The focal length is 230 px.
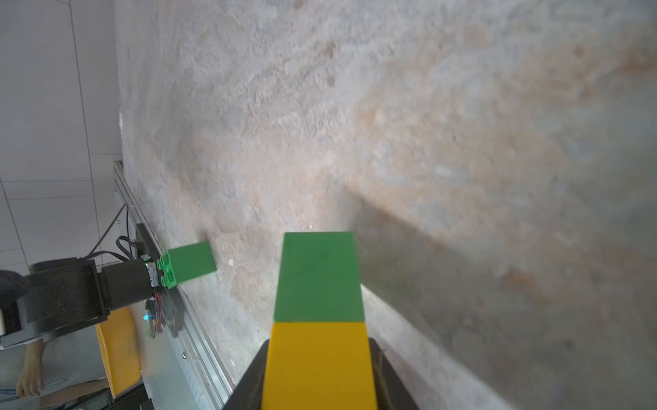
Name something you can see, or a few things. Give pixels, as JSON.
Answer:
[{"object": "yellow brick", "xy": [318, 366]}]

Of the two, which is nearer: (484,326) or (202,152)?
(484,326)

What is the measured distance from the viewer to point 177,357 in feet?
1.219

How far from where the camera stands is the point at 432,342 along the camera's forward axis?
0.102 metres

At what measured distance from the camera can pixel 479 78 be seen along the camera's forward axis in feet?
0.258

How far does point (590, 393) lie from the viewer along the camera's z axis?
7.1 centimetres

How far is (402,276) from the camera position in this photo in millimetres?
107

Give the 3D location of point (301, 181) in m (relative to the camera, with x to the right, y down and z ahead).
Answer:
(-0.011, -0.019, 0.142)

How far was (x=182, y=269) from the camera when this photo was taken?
22.2 centimetres

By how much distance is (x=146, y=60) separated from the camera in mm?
304

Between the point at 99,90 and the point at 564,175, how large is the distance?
26.26 inches

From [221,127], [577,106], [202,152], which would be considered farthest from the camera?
[202,152]

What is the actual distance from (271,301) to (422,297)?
0.389 feet

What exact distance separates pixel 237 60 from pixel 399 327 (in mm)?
195

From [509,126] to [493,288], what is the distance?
0.053m

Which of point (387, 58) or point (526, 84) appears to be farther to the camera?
point (387, 58)

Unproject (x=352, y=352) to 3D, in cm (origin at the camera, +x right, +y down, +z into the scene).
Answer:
(1.1, 4.5, 8.1)

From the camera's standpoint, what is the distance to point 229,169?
0.199 metres
